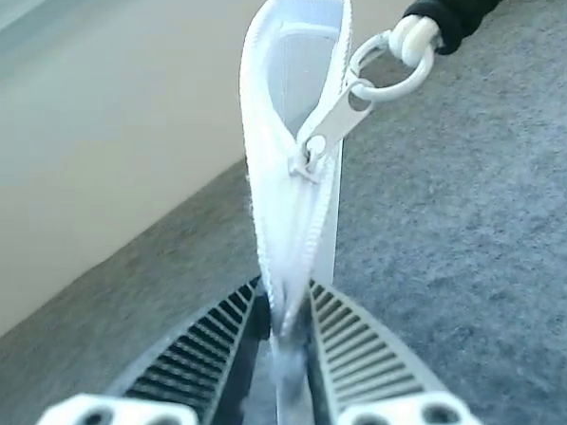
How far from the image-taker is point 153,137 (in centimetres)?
50.3

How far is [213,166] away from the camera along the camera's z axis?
54.9 cm

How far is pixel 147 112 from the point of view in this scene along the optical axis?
19.19 inches

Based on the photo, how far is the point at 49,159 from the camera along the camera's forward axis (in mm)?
475

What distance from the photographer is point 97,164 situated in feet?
1.625

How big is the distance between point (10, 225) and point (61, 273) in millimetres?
85

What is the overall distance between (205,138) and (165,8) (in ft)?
0.483

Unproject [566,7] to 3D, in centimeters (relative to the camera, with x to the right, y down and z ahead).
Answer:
(30.0, -21.8, 45.3)

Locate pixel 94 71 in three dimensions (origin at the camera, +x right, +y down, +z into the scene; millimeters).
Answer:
(-195, -146, 448)

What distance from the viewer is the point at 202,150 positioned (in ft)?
1.749

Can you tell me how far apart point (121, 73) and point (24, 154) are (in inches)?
5.34

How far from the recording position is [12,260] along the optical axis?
51.6 centimetres

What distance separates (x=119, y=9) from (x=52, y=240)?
0.277 m

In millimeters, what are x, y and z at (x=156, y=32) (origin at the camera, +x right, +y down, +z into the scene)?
(-133, -188, 451)

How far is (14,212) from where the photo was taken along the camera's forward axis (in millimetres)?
489

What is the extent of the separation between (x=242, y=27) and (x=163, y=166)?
7.29 inches

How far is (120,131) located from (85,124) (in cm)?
3.5

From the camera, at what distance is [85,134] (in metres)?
0.475
